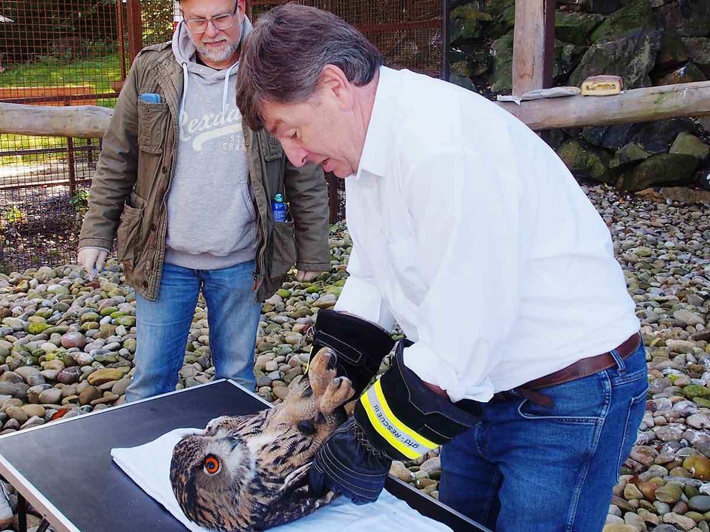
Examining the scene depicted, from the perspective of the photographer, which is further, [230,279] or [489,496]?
[230,279]

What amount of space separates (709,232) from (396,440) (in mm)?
6445

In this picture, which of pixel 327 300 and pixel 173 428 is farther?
pixel 327 300

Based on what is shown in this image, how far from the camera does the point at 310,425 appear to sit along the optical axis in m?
1.77

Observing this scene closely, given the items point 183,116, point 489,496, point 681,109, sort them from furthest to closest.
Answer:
point 681,109
point 183,116
point 489,496

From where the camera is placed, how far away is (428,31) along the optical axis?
619cm

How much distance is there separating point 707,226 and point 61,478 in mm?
6665

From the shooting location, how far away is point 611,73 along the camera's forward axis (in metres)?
8.66

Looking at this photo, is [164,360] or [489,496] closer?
[489,496]

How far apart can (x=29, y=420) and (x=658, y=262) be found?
481 centimetres

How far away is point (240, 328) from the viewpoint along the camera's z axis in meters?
2.76

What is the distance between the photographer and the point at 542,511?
143cm

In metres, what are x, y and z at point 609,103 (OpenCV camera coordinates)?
(1.60, -1.02, 4.66)

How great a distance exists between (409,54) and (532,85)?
1499mm

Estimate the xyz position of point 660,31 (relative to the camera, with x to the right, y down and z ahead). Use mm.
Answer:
(3578, -2747, 8703)

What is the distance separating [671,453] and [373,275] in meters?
2.11

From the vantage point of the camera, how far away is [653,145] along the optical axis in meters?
8.58

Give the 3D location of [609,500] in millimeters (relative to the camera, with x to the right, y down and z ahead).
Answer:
(504, 464, 1471)

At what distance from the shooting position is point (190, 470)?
173cm

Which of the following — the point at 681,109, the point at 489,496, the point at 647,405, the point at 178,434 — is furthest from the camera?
the point at 681,109

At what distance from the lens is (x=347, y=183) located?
144 centimetres

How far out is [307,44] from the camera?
1219mm

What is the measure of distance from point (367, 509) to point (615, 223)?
618 cm
